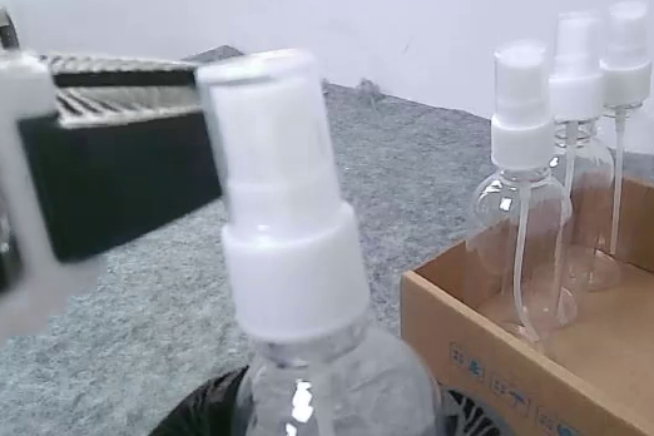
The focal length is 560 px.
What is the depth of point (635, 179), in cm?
30.6
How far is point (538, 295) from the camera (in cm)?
28.0
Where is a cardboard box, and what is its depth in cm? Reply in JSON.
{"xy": [650, 431], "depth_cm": 18.7}
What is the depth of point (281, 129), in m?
0.09
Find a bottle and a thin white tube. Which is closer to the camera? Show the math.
Bottle: pixel (519, 219), depth ≈ 23.9 cm
Thin white tube: pixel (619, 112), depth ≈ 27.3 cm
Comparison: 23.9 < 27.3
Closer to the camera: bottle
